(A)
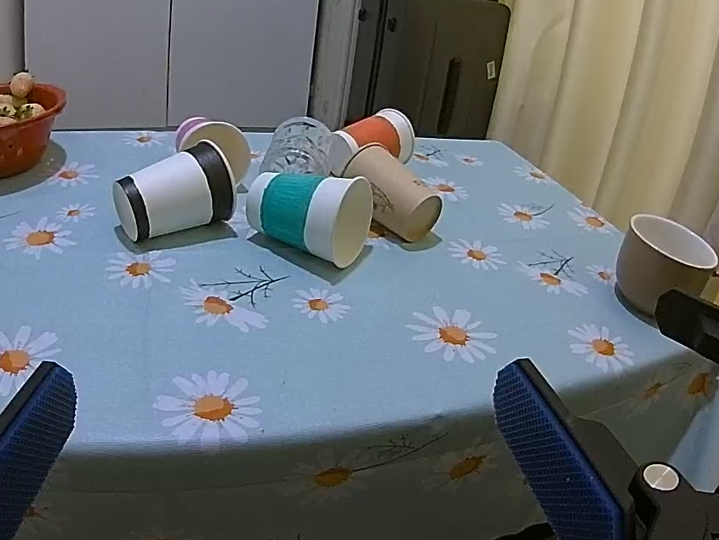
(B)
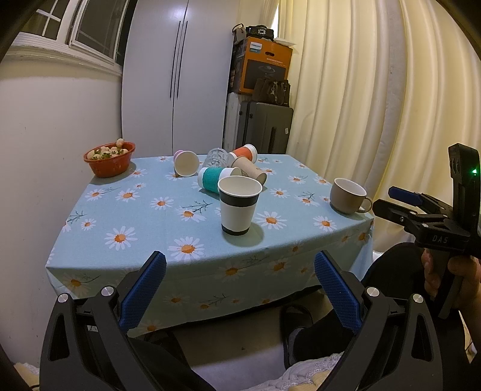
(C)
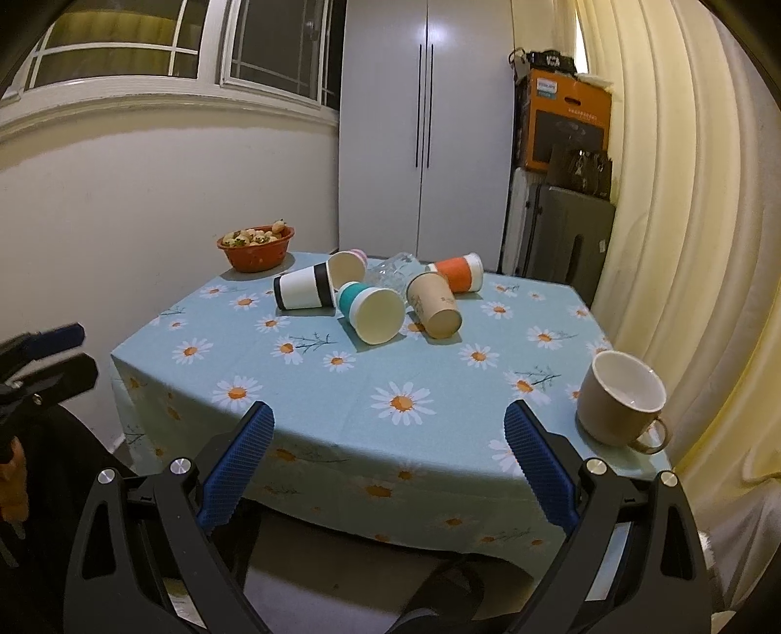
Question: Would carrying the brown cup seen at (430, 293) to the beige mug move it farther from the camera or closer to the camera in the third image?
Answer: closer

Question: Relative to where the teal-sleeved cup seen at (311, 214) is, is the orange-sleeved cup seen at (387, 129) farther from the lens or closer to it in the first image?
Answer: farther

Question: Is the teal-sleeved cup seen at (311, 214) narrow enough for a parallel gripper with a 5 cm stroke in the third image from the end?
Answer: no

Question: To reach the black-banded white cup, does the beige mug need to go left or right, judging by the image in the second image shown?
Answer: left

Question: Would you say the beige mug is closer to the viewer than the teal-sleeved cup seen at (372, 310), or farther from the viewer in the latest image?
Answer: closer

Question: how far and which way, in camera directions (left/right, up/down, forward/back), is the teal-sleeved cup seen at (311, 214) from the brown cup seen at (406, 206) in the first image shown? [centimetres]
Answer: left by 8.7, down by 0.8, back by 5.2

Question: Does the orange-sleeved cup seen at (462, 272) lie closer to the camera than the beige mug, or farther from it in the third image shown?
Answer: farther

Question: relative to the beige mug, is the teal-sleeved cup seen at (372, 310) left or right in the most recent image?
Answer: left

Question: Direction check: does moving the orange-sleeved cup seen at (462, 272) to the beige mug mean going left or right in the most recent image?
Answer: right

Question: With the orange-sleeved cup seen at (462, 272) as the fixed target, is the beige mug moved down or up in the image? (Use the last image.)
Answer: up

